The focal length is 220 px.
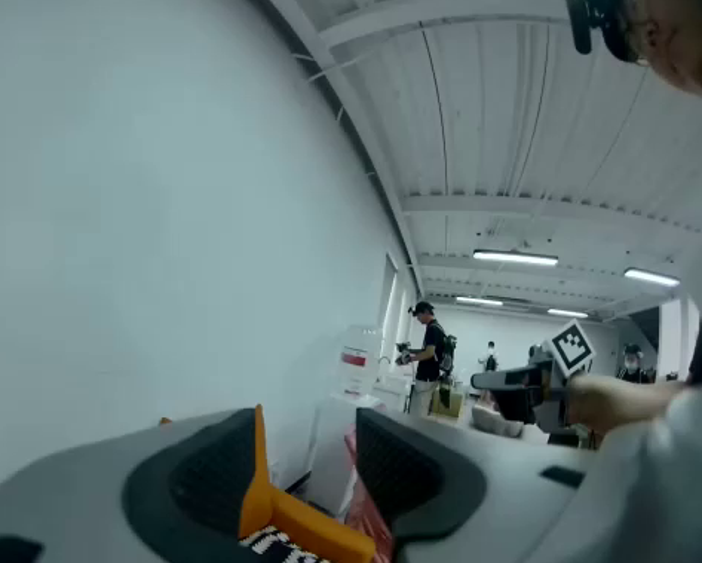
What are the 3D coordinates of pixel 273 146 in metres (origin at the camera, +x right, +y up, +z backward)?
(-0.326, 0.628, -0.914)

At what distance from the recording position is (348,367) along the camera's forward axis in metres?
1.376

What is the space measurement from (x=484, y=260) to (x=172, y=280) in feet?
14.482

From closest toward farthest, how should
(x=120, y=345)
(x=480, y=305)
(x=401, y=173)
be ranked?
1. (x=120, y=345)
2. (x=401, y=173)
3. (x=480, y=305)

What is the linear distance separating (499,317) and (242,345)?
5.755m

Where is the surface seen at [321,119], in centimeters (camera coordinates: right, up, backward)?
(-14.9, 104.7, -129.3)

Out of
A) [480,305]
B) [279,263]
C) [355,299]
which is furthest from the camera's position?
[480,305]

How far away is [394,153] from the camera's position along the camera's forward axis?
2.026 metres

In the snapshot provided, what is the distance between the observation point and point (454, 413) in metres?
3.794

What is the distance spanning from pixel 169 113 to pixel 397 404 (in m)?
2.618

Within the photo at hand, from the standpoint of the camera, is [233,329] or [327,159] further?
[327,159]

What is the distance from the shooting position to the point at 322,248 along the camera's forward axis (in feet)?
4.441

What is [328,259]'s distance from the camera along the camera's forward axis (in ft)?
4.714

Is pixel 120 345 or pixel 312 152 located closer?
pixel 120 345

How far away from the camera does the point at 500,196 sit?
7.328ft

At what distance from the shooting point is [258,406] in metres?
0.754

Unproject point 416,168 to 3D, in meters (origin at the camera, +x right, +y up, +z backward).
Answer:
(0.675, 1.123, -2.175)

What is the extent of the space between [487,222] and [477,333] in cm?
313.7

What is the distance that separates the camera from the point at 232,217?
730 millimetres

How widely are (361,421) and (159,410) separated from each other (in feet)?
2.471

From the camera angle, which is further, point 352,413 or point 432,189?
point 432,189

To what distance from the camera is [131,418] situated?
370mm

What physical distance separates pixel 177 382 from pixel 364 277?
173.7 centimetres
